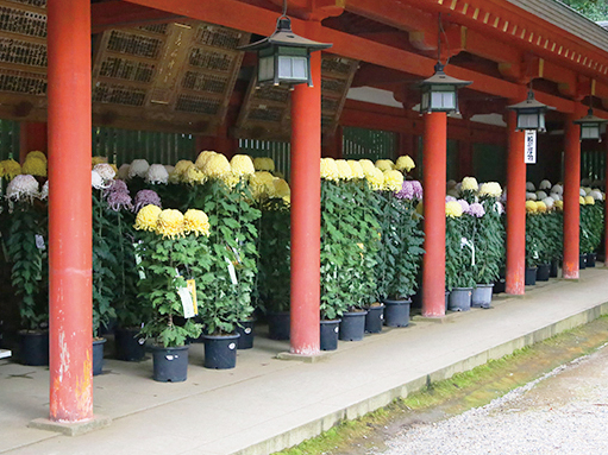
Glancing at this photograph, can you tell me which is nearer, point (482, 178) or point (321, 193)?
point (321, 193)

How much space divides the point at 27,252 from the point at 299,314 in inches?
88.5

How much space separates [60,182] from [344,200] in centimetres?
346

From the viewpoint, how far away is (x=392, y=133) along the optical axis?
1410 cm

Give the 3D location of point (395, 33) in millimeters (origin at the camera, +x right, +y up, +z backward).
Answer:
(996, 2110, -9664)

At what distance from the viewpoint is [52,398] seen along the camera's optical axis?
5.26 m

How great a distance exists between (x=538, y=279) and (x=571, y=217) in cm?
112

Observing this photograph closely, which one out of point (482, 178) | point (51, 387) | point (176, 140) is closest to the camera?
point (51, 387)

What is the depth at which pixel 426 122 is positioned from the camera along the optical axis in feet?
31.3

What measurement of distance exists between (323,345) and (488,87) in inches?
175

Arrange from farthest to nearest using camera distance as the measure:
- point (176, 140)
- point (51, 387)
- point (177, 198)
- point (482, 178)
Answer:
point (482, 178), point (176, 140), point (177, 198), point (51, 387)

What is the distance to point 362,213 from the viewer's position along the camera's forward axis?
27.3 ft

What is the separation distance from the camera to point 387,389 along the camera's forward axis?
6507 millimetres

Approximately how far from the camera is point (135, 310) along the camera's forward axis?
7.23m

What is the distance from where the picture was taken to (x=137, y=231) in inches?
278

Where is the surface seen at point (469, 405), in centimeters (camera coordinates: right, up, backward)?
(131, -141, -709)

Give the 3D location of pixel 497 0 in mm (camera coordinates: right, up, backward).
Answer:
(1858, 2179, -8531)

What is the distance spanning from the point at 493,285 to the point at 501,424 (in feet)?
17.3

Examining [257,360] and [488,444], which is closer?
[488,444]

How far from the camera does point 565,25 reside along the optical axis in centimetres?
1011

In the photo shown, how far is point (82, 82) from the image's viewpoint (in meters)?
5.19

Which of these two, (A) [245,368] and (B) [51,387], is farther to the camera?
(A) [245,368]

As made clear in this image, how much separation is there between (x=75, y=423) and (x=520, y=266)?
26.7 feet
